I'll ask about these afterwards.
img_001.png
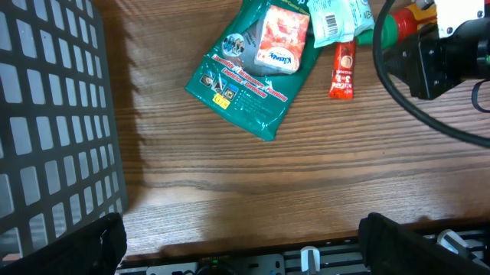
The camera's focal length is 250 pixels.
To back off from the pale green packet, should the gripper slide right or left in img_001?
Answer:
left
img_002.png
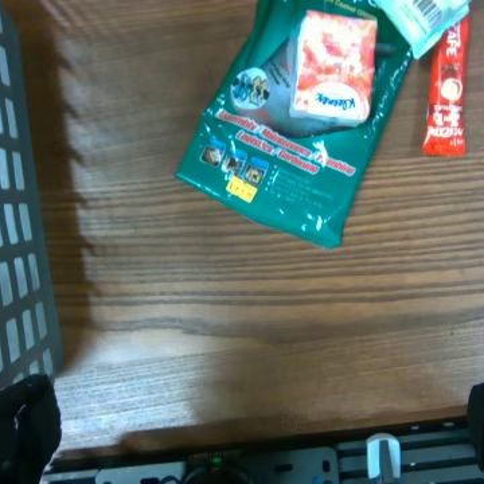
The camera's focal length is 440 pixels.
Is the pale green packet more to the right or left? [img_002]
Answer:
right
